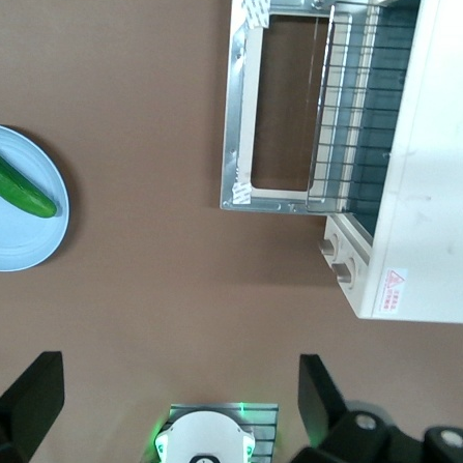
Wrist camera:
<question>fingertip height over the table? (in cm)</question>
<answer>44.6</answer>
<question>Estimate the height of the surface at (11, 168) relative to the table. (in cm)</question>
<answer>2.1</answer>
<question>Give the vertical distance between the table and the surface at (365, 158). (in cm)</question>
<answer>4.8</answer>
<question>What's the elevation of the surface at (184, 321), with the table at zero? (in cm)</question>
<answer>0.0</answer>
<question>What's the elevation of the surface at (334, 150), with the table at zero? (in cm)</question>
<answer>4.4</answer>
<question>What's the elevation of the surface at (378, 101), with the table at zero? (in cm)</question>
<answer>5.0</answer>
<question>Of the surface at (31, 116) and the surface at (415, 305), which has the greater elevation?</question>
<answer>surface at (415, 305)</answer>
